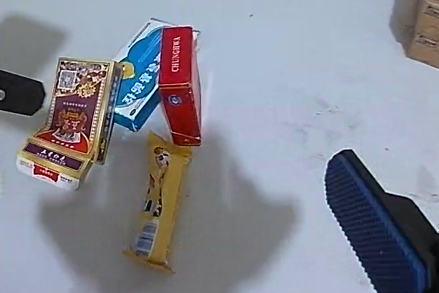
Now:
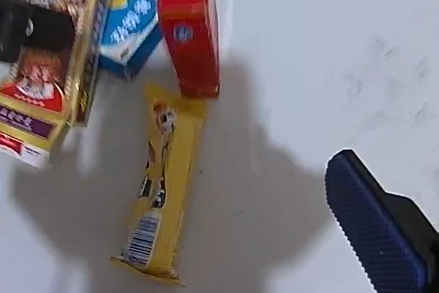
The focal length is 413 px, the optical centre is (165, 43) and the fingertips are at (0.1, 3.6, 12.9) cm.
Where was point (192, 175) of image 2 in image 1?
[180, 198]
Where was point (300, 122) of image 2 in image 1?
[261, 161]
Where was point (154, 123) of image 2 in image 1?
[154, 161]
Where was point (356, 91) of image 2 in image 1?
[303, 137]
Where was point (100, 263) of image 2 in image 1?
[114, 255]
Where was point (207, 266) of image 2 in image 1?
[191, 260]
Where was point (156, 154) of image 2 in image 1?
[155, 182]
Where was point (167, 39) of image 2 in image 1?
[164, 103]
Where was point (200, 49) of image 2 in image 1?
[187, 111]
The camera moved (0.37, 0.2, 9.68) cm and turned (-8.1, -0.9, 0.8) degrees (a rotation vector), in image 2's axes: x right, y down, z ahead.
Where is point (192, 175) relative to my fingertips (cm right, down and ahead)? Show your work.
In image 1: (180, 198)
Lens distortion: too large to triangulate
Depth by eye: about 22.0 cm
Right of the camera: about 1.5 cm
Down from the camera: about 7.3 cm
Offset = (right, down, depth) - fingertips = (1.5, 7.3, 22.0) - (0.1, 3.6, 12.9) = (1.4, 3.7, 9.1) cm
Between the fingers? no
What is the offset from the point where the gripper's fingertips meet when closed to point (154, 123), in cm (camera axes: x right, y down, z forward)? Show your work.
In image 1: (154, 161)
Lens distortion: too large to triangulate
Depth by eye: about 22.0 cm
Right of the camera = (x - centre x) * depth / focal length = (154 - 165) * 22.0 / 413 = -0.6 cm
Down from the camera = (y - centre y) * depth / focal length = (123 - 43) * 22.0 / 413 = 4.3 cm
Offset = (right, down, depth) - fingertips = (-0.6, 4.3, 22.0) - (0.1, 3.6, 12.9) = (-0.7, 0.7, 9.1) cm
Between the fingers? no
